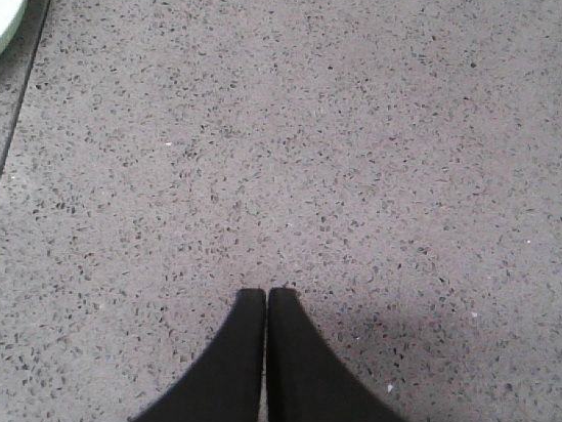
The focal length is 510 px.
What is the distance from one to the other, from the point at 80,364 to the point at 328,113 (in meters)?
0.165

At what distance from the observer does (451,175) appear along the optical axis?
0.261 meters

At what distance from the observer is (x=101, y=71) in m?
0.253

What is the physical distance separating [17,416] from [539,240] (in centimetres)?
24.4

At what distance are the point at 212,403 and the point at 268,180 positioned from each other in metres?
0.176

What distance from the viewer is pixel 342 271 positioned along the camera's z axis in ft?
0.759

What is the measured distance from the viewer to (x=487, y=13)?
1.015 ft

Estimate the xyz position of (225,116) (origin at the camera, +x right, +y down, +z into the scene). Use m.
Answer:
(-0.028, -0.048, 0.252)

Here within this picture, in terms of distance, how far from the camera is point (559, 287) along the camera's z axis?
0.247 meters

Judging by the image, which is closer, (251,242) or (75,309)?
(75,309)

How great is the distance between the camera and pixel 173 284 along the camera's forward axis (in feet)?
0.713

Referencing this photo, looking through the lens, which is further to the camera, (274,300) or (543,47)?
(543,47)

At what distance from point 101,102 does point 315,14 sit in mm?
130

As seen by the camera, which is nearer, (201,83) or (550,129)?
(201,83)

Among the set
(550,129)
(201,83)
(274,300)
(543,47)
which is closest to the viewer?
(274,300)

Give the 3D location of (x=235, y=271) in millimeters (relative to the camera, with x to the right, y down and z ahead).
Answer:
(-20, 27, 223)

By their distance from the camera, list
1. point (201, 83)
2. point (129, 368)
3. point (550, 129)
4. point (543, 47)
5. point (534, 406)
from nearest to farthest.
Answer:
point (129, 368) < point (534, 406) < point (201, 83) < point (550, 129) < point (543, 47)

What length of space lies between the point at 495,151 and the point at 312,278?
0.411 ft

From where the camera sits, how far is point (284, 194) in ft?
0.790

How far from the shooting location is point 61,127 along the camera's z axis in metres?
0.238

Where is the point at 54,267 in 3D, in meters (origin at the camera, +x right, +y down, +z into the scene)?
(-0.096, 0.024, 0.213)

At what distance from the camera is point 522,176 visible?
268 mm

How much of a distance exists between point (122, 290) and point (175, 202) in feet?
0.150
